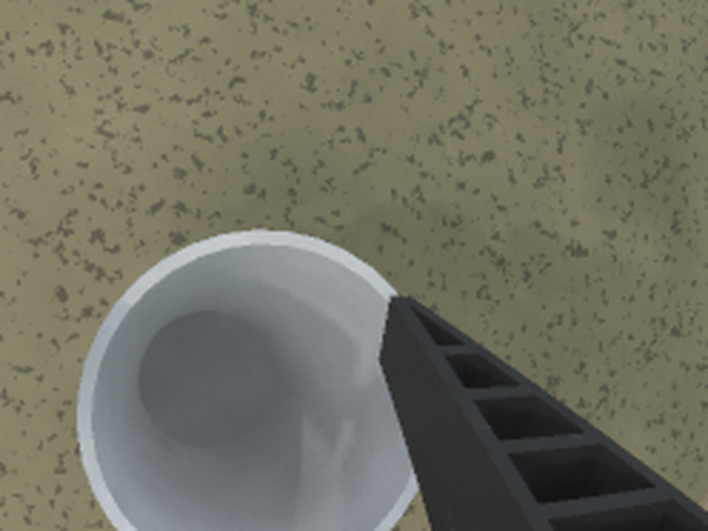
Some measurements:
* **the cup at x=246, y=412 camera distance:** 10.0 inches
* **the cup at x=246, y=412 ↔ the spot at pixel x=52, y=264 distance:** 3.5 inches
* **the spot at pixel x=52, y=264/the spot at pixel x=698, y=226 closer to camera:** The spot at pixel x=52, y=264
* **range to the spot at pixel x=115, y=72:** 10.0 inches
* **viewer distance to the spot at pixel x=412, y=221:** 11.2 inches
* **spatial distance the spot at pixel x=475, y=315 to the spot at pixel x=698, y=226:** 5.3 inches
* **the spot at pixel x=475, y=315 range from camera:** 11.4 inches
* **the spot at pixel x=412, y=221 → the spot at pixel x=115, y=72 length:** 5.0 inches
